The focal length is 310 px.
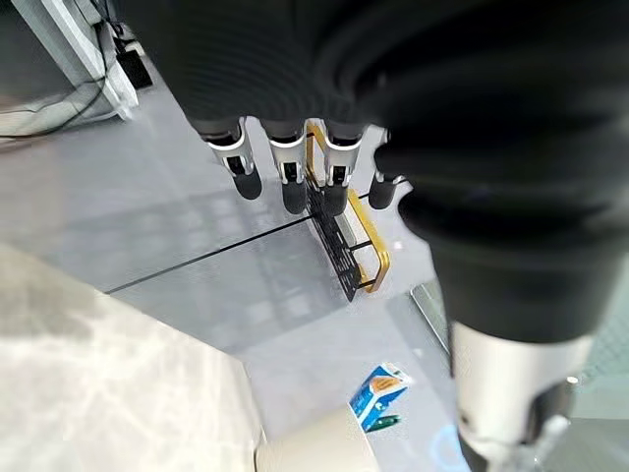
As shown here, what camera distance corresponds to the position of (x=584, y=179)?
5.0 cm

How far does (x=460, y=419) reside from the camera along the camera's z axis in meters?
0.091

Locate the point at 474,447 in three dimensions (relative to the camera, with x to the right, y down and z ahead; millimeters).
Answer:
(44, 55, 87)

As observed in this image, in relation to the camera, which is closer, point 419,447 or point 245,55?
point 245,55

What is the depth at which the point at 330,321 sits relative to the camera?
49.0 centimetres

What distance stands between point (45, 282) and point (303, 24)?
16.5 cm

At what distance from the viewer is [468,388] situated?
0.083 metres

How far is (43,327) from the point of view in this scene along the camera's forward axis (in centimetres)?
13.1

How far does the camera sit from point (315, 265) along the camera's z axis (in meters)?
0.535

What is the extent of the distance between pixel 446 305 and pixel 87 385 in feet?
0.512

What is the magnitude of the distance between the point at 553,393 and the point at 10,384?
166 mm

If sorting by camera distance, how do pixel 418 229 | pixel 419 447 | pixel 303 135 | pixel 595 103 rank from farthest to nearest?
1. pixel 419 447
2. pixel 303 135
3. pixel 418 229
4. pixel 595 103

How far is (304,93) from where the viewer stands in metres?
0.067

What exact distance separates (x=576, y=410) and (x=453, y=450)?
183 millimetres

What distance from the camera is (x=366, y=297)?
515mm

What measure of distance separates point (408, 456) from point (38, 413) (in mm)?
434

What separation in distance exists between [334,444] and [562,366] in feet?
1.017

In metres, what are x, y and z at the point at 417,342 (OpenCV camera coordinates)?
(0.156, 0.138, 0.485)

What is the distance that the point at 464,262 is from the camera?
0.208 ft

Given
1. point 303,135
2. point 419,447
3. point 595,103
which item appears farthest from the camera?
point 419,447

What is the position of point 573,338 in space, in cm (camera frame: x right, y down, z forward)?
(5.4, 1.8, 6.5)
